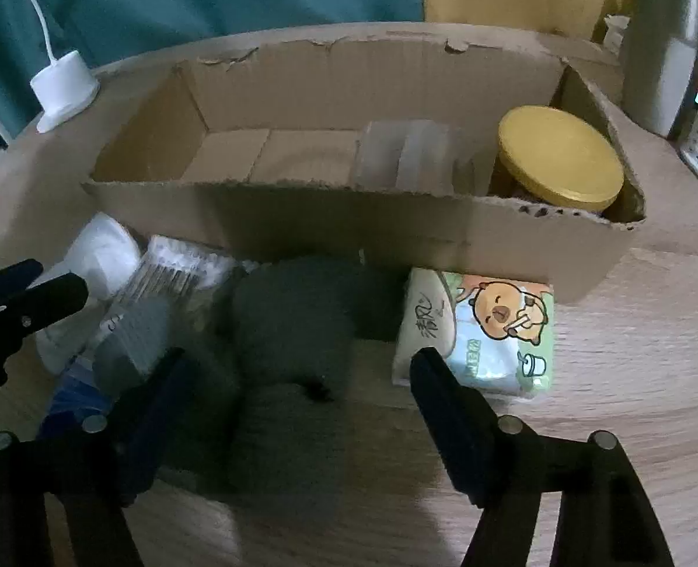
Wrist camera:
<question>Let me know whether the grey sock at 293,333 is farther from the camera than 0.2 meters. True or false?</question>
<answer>false</answer>
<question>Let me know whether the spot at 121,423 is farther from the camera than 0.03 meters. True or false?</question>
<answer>true</answer>
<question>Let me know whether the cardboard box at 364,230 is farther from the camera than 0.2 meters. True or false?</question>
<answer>false</answer>
